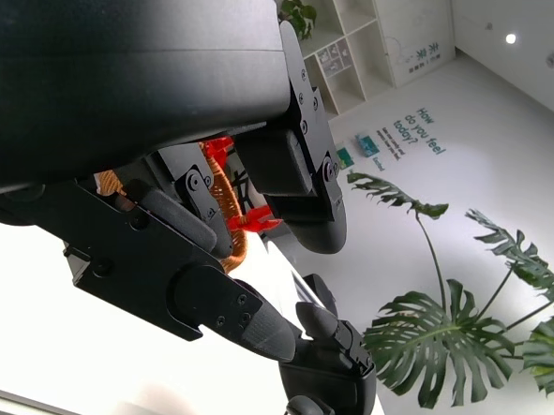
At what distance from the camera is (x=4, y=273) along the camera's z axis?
242 mm

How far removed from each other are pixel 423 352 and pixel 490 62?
10.429 ft

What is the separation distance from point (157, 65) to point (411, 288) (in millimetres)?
3057

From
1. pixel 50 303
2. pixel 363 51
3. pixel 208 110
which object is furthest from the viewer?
pixel 363 51

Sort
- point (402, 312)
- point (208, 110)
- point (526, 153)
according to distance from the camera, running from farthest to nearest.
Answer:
point (526, 153), point (402, 312), point (208, 110)

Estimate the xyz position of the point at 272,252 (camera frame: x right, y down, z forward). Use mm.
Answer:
(-11, 111, 914)

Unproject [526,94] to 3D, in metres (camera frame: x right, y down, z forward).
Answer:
(2.253, -1.026, 3.267)

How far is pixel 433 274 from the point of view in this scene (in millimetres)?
2828

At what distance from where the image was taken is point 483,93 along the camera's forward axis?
11.470 ft

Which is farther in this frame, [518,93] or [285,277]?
[518,93]

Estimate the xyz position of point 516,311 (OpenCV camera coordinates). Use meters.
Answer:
(1.584, 0.690, 2.390)

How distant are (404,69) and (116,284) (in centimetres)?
436.7

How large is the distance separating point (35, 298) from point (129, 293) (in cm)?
21.3

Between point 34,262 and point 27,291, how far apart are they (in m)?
0.024

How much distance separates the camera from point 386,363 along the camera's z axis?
1.428m

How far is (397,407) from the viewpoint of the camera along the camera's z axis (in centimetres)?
247.1

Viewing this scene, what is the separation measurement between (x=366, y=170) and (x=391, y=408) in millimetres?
2103

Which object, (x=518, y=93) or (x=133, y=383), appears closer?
(x=133, y=383)

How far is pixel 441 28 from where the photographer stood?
372.3 centimetres

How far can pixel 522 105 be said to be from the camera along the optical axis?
3.229 meters

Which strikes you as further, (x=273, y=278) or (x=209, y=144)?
(x=273, y=278)

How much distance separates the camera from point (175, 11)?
0.065 meters

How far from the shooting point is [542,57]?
2825mm
